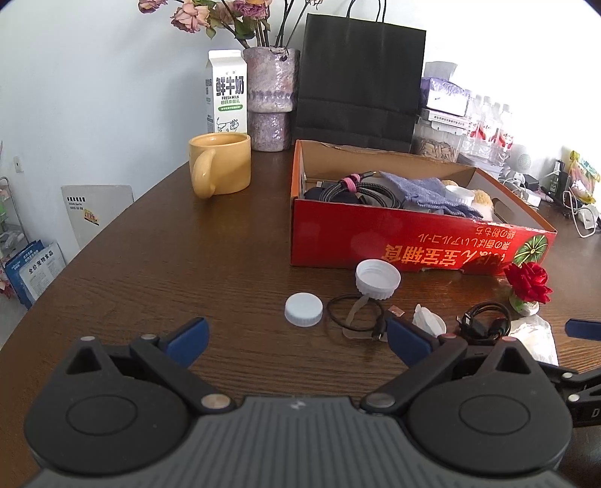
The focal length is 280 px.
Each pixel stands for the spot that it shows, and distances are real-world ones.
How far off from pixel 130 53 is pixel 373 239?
0.855 metres

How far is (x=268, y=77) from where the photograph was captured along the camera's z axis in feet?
1.621

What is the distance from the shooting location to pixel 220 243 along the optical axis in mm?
297

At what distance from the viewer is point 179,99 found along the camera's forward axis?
0.642m

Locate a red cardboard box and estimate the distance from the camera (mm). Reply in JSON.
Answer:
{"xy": [412, 240], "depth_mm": 245}

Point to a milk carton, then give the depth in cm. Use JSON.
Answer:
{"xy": [226, 91], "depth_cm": 47.7}

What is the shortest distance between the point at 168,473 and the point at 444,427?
0.055 metres

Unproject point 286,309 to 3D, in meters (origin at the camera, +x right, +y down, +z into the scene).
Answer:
(-0.009, 0.045, 0.213)

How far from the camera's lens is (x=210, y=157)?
1.117ft

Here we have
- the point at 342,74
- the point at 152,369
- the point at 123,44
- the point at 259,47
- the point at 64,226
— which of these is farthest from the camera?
the point at 64,226

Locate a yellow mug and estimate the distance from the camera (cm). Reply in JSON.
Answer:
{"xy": [219, 169], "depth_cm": 37.0}

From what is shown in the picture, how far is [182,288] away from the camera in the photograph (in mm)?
236

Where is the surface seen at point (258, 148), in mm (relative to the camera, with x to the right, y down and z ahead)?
(-91, -233, 602)

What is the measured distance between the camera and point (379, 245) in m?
0.250

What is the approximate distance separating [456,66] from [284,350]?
23.81 inches

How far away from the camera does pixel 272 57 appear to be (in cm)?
46.8

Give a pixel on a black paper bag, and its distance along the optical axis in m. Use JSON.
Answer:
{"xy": [360, 82], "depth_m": 0.494}

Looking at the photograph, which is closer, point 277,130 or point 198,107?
point 277,130

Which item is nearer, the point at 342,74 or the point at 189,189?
the point at 189,189

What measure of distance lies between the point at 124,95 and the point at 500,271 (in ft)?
3.225

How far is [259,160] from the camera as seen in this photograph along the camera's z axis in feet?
1.788
